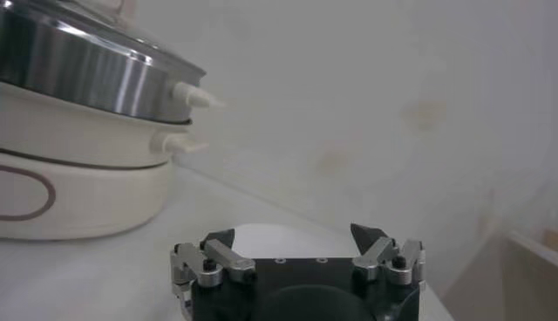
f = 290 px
the depth at the steamer at (78, 75)? No need to be exact. Use a full sentence.

The distance between the lens and the steamer at (78, 75) is 25 centimetres.

Which is closest to the camera between the point at (125, 178) and the point at (445, 214)? Use a full sentence.

Depth-wise, of the point at (125, 178) and the point at (445, 214), the nearer is the point at (125, 178).

How far is the steamer at (78, 75) from the point at (524, 137)? No need to be exact. Use a full sentence.

The Euclidean distance from the steamer at (78, 75) to the point at (524, 137) measures 79 centimetres.

